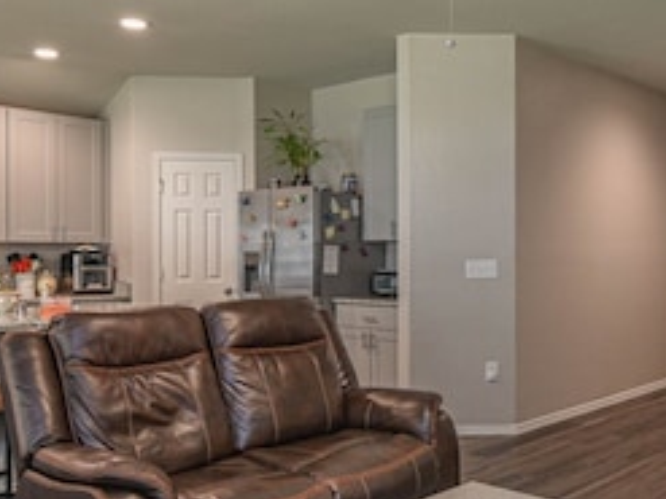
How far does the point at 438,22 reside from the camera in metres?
4.75

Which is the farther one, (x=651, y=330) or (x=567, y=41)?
(x=651, y=330)

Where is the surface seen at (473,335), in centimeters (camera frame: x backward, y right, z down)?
(-498, 95, 57)

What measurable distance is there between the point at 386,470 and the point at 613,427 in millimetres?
2878

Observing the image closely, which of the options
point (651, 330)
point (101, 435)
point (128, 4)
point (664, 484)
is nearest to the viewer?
point (101, 435)

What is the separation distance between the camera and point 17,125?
268 inches

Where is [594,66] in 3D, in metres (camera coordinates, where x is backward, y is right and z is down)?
(-5.59, 1.98, -1.37)

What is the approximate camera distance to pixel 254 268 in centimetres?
609

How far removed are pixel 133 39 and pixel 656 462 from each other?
4.21 m

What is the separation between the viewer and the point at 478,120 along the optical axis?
4974 millimetres

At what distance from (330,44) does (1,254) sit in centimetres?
351

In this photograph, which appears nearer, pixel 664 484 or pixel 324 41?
pixel 664 484

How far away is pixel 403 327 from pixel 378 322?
317 millimetres

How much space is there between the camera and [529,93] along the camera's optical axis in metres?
5.06

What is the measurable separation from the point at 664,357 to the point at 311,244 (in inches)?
129

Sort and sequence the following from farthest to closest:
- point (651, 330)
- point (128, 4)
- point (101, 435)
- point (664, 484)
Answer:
point (651, 330)
point (128, 4)
point (664, 484)
point (101, 435)

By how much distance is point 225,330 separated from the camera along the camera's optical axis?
3226mm

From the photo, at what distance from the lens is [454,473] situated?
10.1 feet

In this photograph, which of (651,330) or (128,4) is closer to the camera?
(128,4)

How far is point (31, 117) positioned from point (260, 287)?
2544 millimetres

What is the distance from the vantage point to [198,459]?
2875 mm

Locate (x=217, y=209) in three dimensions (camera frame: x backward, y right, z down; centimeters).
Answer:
(-638, -88, -31)

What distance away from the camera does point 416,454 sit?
2.91m
